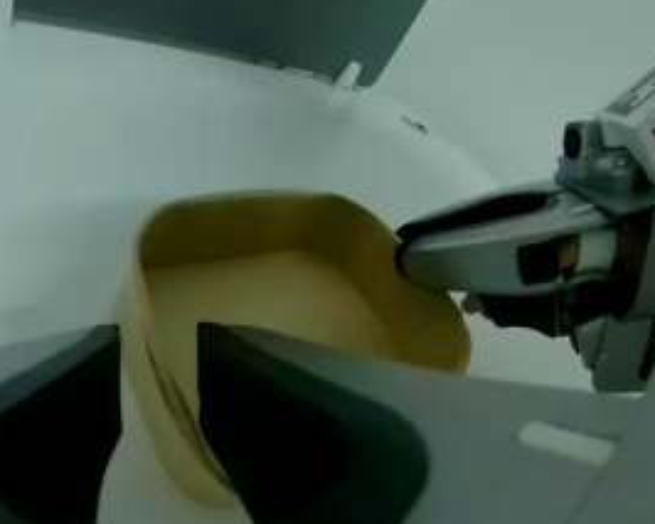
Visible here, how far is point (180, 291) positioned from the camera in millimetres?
156

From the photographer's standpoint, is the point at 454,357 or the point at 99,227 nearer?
the point at 99,227

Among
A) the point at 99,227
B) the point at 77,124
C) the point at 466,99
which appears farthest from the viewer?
the point at 466,99

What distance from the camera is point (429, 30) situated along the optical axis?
843 millimetres

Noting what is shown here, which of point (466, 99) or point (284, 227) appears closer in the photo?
point (284, 227)

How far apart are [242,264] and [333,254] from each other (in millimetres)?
58

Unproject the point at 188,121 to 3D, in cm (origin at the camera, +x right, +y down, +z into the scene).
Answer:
(-11.2, -11.7, 28.5)

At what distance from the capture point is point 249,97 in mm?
401

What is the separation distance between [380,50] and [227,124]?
48.9cm

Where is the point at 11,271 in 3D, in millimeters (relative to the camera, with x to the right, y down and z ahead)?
(-127, 13, 121)

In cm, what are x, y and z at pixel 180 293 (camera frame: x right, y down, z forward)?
(-6.0, 1.6, 15.5)

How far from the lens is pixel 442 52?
0.851 metres

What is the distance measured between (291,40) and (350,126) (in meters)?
0.156

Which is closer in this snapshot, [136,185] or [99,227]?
[99,227]

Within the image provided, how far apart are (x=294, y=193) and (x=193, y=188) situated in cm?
8.4

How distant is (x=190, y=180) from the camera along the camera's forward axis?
238 mm

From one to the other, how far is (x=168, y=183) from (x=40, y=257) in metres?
0.106

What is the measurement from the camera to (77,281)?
0.142m

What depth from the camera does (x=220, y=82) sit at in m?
0.387

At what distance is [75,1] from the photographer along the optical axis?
0.777 ft

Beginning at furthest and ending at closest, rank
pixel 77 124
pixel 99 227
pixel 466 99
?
pixel 466 99 → pixel 77 124 → pixel 99 227

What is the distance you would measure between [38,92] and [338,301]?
0.247 metres

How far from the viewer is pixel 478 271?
0.201 metres
